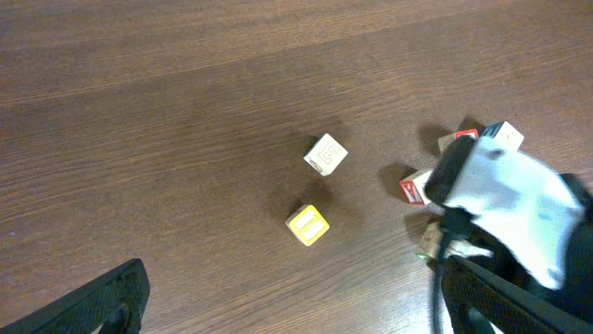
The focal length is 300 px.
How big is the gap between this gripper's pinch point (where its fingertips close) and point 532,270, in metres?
0.146

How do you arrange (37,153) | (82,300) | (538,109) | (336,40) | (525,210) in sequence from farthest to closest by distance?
(538,109) → (336,40) → (37,153) → (525,210) → (82,300)

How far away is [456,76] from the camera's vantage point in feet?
1.243

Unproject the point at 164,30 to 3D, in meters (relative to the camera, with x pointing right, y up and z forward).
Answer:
(-0.144, 0.149, 0.323)

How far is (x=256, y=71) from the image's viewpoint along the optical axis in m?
0.335

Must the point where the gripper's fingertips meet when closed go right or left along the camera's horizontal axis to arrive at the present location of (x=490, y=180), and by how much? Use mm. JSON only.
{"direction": "right", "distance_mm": 105}

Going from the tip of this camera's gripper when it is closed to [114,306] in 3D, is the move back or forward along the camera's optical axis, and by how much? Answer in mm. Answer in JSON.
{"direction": "back", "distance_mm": 18}

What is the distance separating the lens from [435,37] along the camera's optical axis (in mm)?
381

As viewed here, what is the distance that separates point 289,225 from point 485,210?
0.175 metres

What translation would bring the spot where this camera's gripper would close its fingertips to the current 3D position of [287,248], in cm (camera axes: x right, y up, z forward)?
(-1.0, -5.1, 22.2)

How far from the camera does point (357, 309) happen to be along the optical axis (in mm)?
322

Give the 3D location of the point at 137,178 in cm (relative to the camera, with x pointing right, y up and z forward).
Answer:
(-16.0, -1.1, 30.0)

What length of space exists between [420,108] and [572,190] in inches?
8.10

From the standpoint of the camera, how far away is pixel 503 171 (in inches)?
6.42

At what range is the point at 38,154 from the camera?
28.7 cm

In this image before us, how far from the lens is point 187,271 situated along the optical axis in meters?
0.297

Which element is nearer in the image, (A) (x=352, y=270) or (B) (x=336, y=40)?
(A) (x=352, y=270)

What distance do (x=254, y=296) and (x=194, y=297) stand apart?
0.059 m

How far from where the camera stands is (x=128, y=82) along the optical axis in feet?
1.018

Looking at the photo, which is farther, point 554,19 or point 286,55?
point 554,19

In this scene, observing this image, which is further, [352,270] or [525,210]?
[352,270]

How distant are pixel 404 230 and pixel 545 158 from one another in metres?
0.222

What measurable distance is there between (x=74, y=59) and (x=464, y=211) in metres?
0.373

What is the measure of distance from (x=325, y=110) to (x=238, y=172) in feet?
0.392

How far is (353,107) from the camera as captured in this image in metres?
0.349

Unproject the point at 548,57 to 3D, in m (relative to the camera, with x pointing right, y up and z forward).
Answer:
(0.343, 0.152, 0.408)

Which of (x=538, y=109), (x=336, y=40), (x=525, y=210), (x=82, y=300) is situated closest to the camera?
(x=82, y=300)
